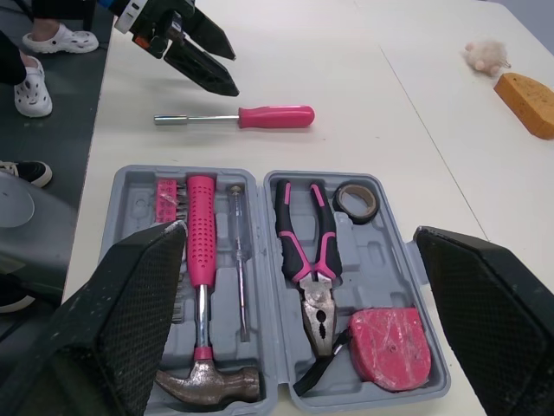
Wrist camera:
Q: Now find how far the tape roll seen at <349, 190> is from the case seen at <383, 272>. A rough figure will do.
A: 9 cm
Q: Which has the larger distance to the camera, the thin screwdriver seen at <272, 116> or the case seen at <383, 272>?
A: the thin screwdriver
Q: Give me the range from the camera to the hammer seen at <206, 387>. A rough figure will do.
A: 21 cm
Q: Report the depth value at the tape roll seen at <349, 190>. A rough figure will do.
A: 33 cm
